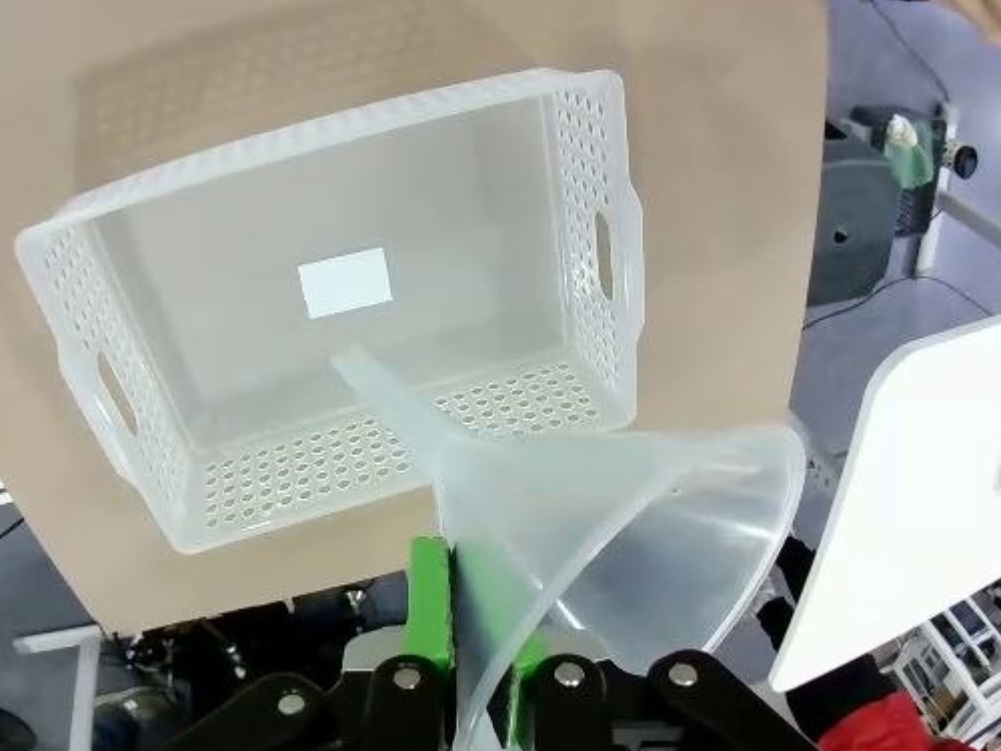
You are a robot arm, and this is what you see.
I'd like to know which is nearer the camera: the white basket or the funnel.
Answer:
funnel
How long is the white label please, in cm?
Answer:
5.0
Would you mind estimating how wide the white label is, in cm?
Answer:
3.3
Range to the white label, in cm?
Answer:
41.6
